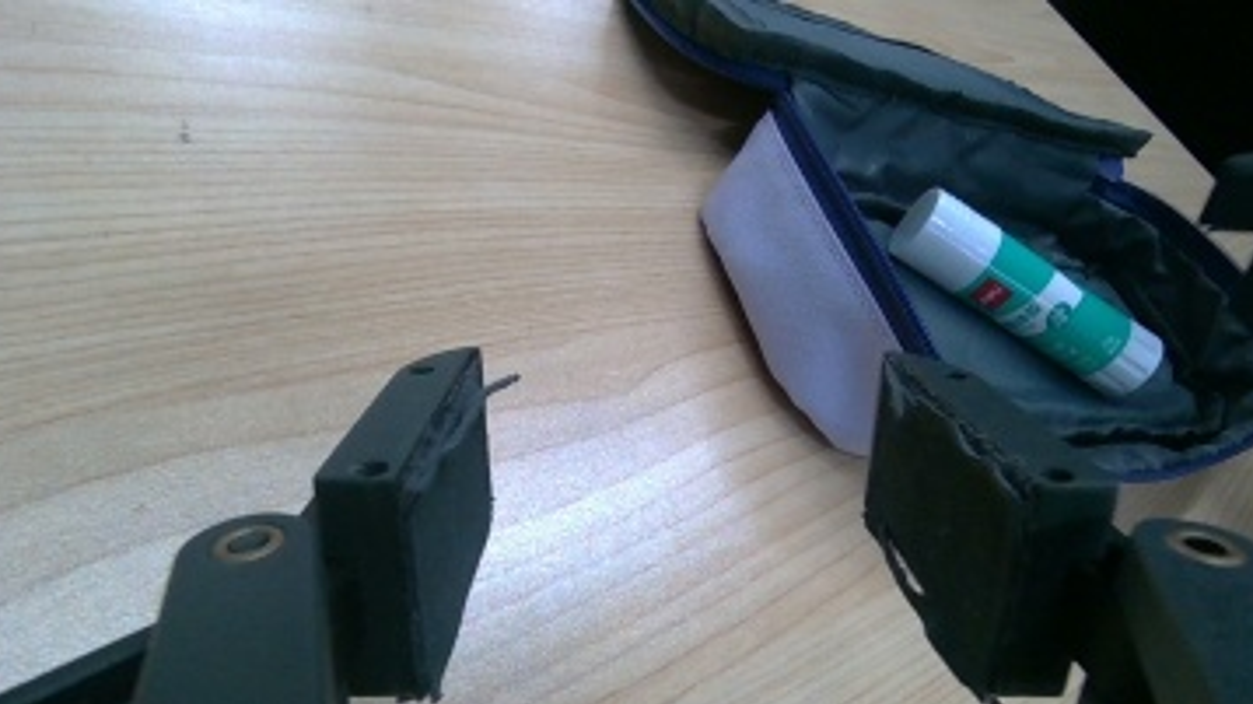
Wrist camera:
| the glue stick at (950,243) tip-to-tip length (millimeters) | 99 |
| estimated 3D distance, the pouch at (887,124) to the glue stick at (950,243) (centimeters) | 5 |
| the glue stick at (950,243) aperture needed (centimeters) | 2 |
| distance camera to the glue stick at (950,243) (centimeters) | 24 |
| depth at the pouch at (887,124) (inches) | 10 |
